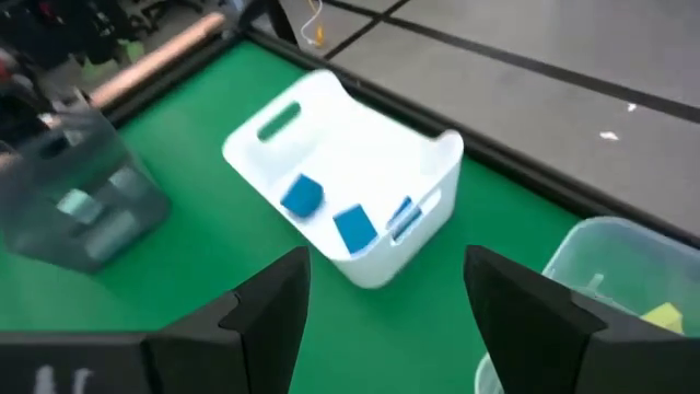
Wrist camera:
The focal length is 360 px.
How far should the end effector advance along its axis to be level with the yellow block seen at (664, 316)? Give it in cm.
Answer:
8.4 centimeters
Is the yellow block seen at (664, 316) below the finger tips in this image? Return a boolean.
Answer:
True
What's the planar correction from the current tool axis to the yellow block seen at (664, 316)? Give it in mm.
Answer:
185 millimeters to the right / 90 millimeters down
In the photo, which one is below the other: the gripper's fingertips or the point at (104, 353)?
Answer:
The point at (104, 353)
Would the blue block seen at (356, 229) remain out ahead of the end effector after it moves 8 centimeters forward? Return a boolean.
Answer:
True
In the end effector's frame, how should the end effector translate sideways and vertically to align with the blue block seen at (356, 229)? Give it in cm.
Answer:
0.7 centimeters to the left / 8.5 centimeters down
